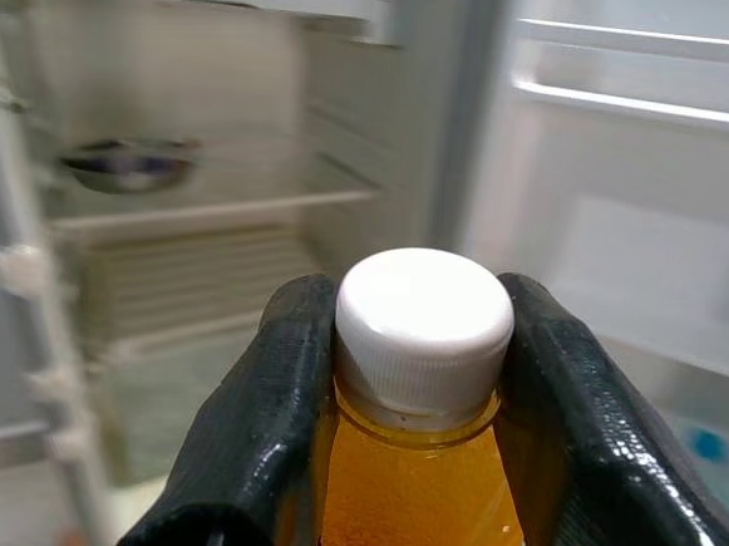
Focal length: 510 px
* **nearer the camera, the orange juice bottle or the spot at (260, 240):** the orange juice bottle
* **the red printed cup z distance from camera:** no red printed cup in this image
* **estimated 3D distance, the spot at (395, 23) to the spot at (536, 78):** 19.5 cm
